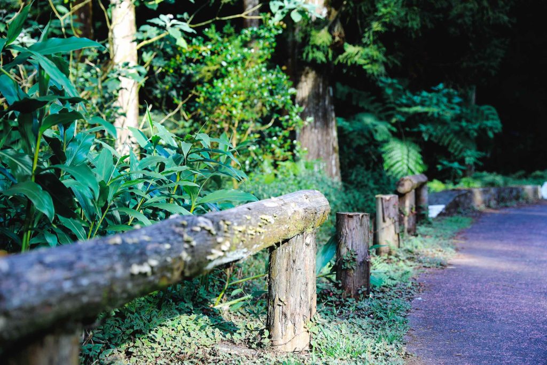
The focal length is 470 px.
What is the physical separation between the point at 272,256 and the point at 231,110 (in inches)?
195

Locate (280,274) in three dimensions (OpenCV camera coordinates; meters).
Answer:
(0.05, 0.58, 2.96)

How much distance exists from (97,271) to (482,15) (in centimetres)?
1055

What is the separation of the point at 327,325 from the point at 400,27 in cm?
687

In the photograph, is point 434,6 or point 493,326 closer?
point 493,326

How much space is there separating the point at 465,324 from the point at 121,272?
290 centimetres

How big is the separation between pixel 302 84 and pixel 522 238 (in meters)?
4.49

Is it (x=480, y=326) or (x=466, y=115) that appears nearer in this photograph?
(x=480, y=326)

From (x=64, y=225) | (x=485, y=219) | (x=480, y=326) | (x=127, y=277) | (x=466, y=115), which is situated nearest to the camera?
(x=127, y=277)

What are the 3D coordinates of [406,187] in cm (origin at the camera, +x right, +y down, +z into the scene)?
(186, 7, 655)

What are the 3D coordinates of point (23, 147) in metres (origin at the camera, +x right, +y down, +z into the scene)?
(-1.25, -0.17, 2.36)

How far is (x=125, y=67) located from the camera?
5590 mm

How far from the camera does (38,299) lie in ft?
4.25

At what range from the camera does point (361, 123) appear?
1027 centimetres

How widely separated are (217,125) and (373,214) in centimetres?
310

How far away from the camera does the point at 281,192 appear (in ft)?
22.7

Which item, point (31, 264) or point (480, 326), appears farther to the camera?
point (480, 326)

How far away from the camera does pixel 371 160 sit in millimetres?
11062

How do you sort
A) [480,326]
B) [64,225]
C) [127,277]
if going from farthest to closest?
[480,326], [64,225], [127,277]

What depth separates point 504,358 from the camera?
295 cm

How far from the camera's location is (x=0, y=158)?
101 inches

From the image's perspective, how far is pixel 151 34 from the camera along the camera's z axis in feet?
19.5

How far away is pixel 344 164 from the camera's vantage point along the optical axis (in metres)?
10.4
